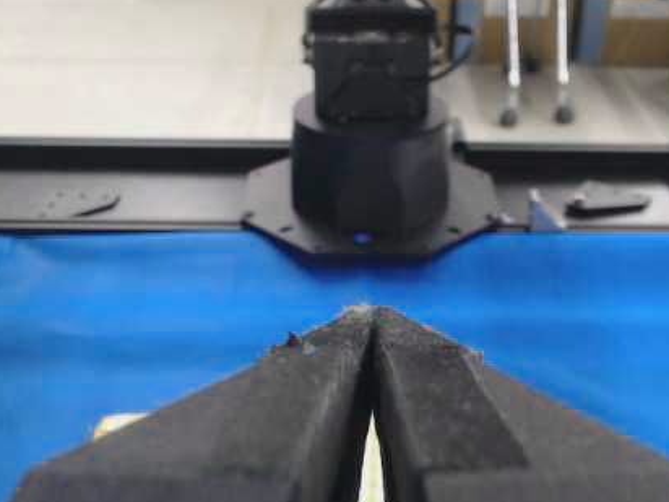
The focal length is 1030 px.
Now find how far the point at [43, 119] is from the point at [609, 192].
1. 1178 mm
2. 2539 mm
2. 2539 mm
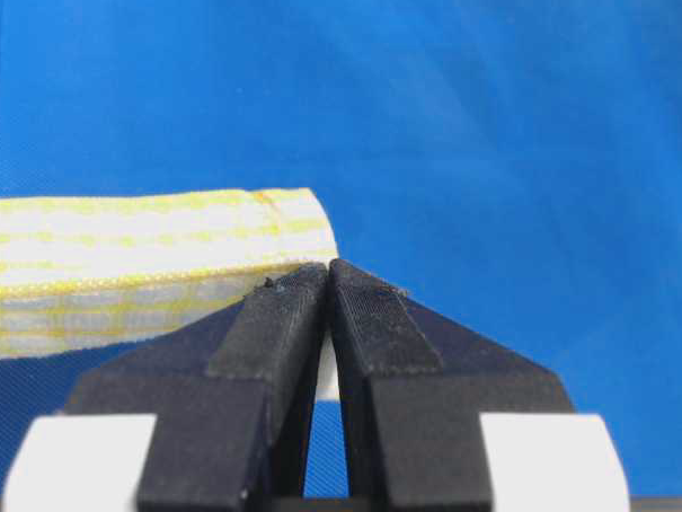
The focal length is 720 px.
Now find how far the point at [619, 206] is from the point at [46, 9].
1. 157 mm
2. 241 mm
2. 241 mm
